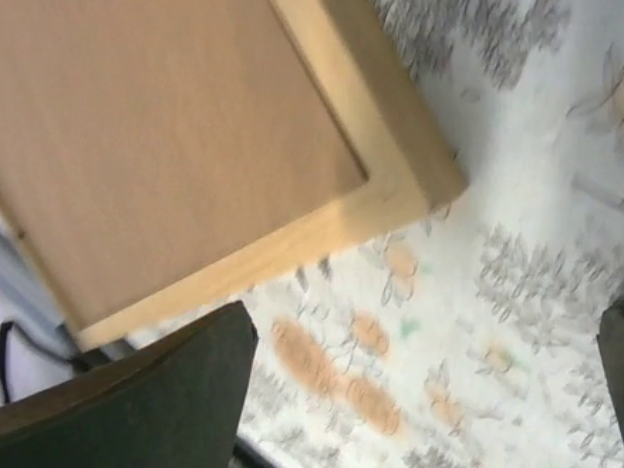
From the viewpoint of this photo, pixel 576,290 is 14.5 cm away.
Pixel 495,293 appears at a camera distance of 16.7 cm.
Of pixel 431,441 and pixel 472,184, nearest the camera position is pixel 472,184.
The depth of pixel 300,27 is 15.9 cm.
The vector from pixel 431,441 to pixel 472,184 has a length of 11.7 cm.
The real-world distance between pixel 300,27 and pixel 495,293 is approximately 8.8 cm.
